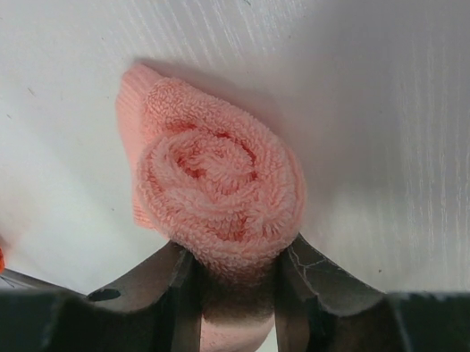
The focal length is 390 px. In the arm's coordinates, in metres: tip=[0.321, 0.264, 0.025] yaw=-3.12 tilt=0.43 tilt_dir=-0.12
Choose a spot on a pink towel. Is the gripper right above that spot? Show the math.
Pink towel: at (217, 175)
Where the gripper would land: (260, 181)
Offset right in the picture ≈ -0.004 m
Offset up in the picture ≈ 0.029 m
Picture right, in the arm's axes = (cos(yaw), sin(yaw)) = (cos(-3.12), sin(-3.12)) = (-1.000, -0.022)
Picture up, in the arm's axes = (-sin(yaw), cos(yaw)) = (0.022, -1.000)
Move = offset right · picture right + offset up · picture up = -0.004 · (-1.000, -0.022) + 0.029 · (0.022, -1.000) = (0.005, -0.029) m
Goal = tip + move = (0.321, 0.264) + (0.005, -0.029) = (0.326, 0.235) m
Length of the move = √(0.005² + (-0.029)²) = 0.029 m
Lined up (within 0.02 m)? 0.029 ≥ 0.02, so no
